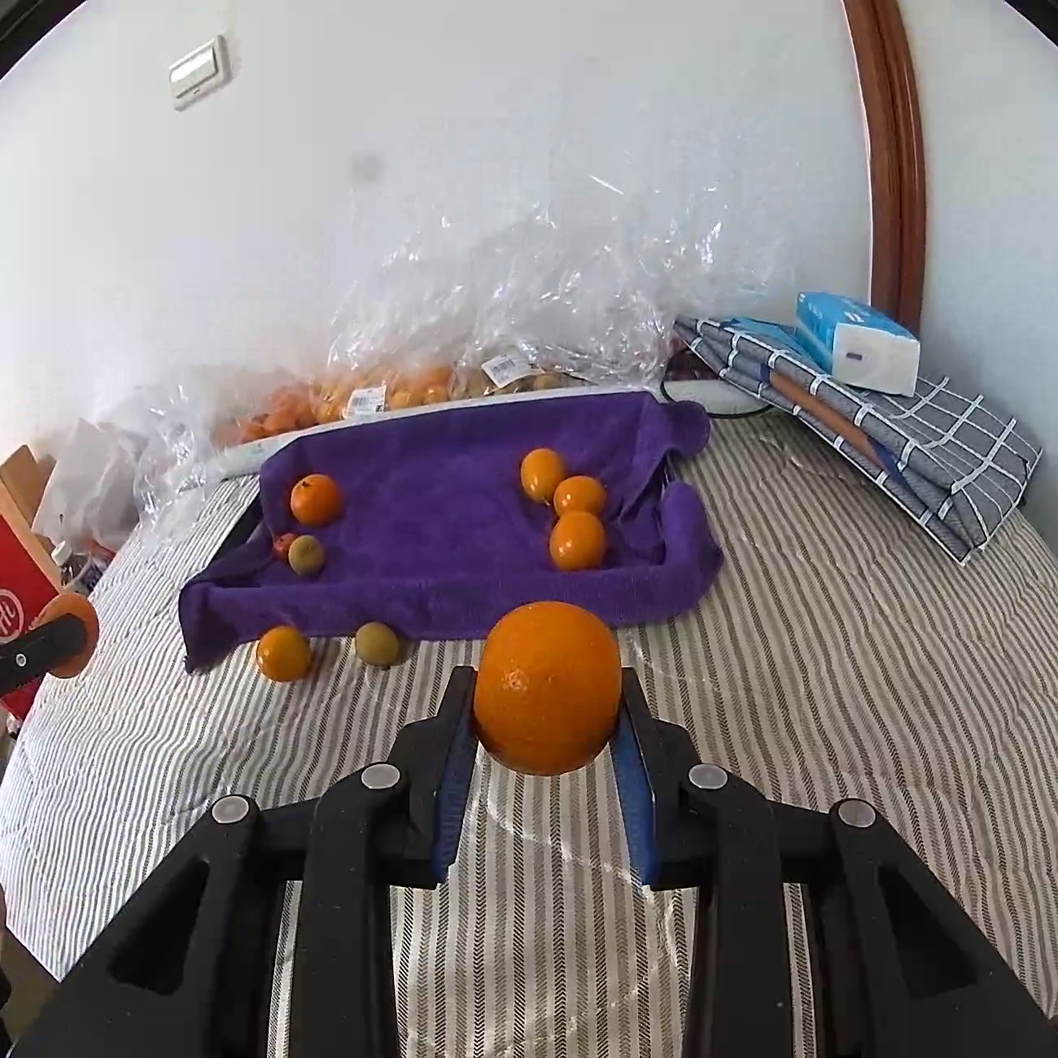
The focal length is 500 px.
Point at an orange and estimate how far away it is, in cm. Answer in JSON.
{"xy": [549, 662], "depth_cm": 9.9}
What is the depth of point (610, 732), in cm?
10.1
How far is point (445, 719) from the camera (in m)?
0.093
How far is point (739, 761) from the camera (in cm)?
19.7
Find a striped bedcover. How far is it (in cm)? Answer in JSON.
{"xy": [843, 662], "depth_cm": 22.3}
